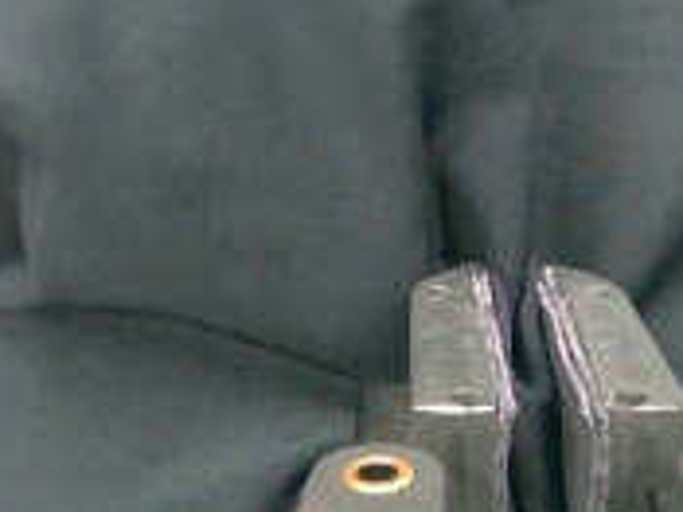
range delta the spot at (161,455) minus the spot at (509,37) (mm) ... -26
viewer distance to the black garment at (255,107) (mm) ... 127
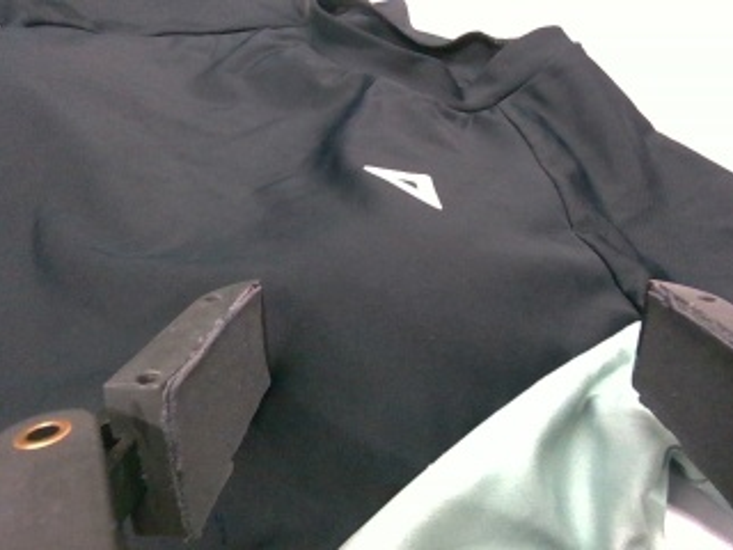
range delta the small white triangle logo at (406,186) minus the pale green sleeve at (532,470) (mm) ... 48
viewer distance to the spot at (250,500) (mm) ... 101
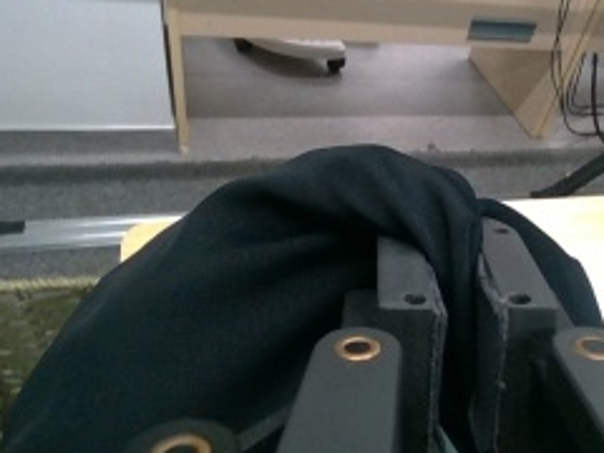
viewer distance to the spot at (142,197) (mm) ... 1446
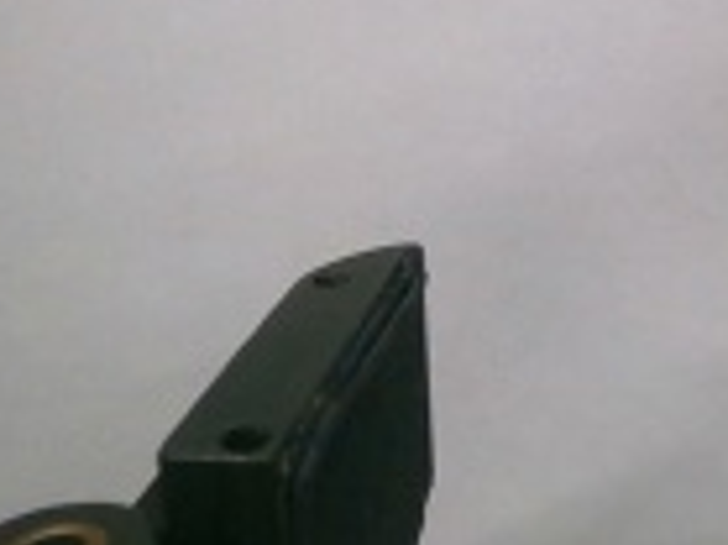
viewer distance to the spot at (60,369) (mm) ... 156
